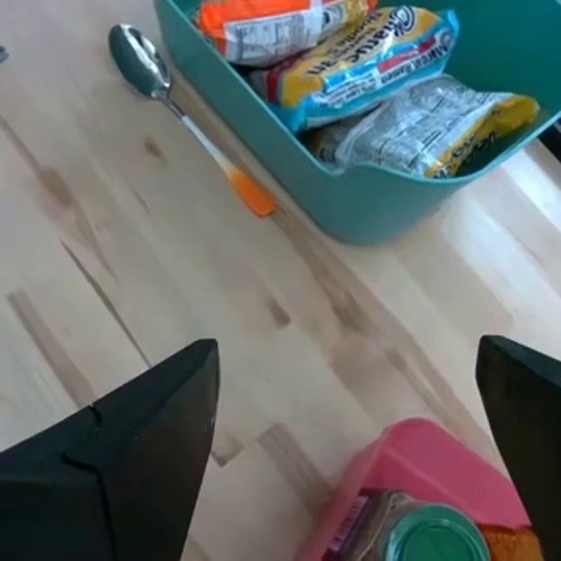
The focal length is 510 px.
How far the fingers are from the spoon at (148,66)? approx. 320 millimetres
